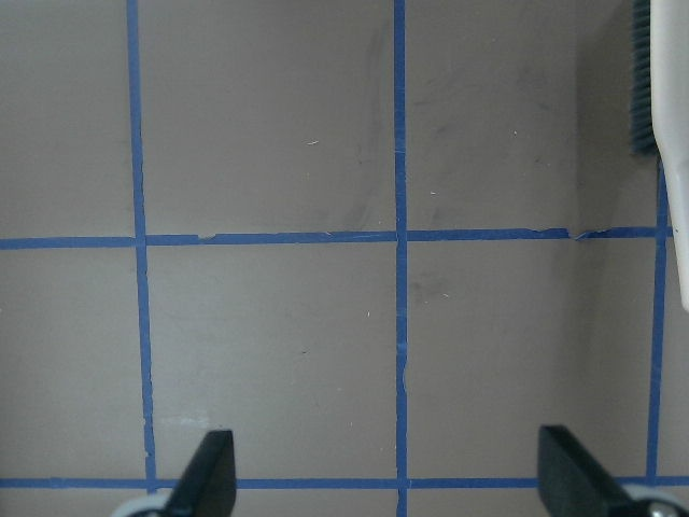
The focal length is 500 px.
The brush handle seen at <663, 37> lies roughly 0.405 m from the fingertips.
